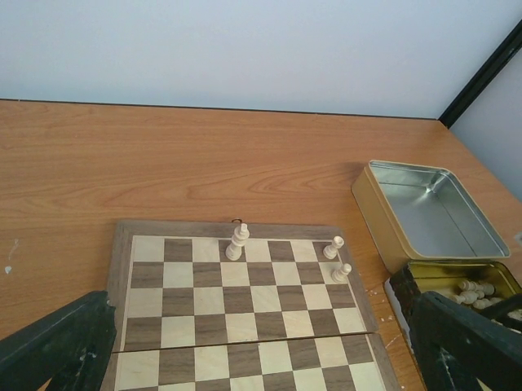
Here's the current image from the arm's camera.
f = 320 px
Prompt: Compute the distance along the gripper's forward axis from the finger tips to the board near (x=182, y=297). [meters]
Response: Approximately 0.175 meters.

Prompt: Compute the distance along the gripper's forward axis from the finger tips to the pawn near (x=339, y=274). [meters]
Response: Approximately 0.230 meters.

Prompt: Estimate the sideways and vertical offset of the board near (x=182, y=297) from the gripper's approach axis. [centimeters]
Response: Aligning the claw with the board near (x=182, y=297) in the tool frame takes 8.0 centimeters left and 15.5 centimeters down.

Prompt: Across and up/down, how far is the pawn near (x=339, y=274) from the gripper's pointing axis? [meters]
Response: Aligning the claw with the pawn near (x=339, y=274) in gripper coordinates takes 0.091 meters right and 0.168 meters down.

